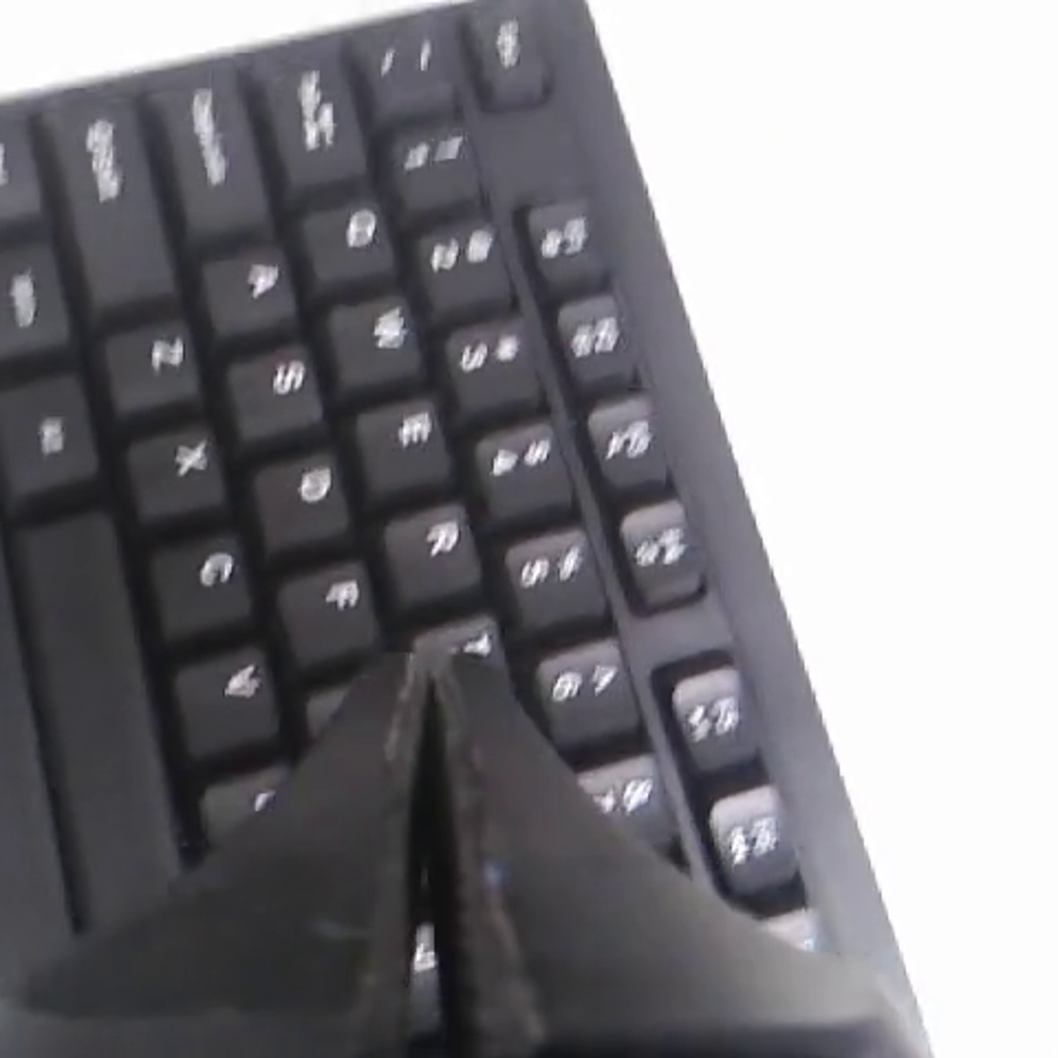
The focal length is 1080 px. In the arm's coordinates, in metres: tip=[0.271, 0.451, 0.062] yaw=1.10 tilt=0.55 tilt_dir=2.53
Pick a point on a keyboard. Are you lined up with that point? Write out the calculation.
Keyboard: pixel (287, 362)
Spot straight below the gripper: (379, 751)
Gap right in the picture ≈ -0.018 m
Gap up in the picture ≈ 0.066 m
Picture right, in the arm's axes = (cos(yaw), sin(yaw)) = (cos(1.10), sin(1.10)) = (0.454, 0.891)
Picture up, in the arm's axes = (-sin(yaw), cos(yaw)) = (-0.891, 0.454)
Move = gap right × picture right + gap up × picture up = -0.018 × (0.454, 0.891) + 0.066 × (-0.891, 0.454) = (-0.067, 0.014) m
Target = tip + move = (0.271, 0.451) + (-0.067, 0.014) = (0.204, 0.465) m
Distance to move = √((-0.067)² + 0.014²) = 0.068 m
Lined up (within 0.02 m)? 0.068 ≥ 0.02, so no
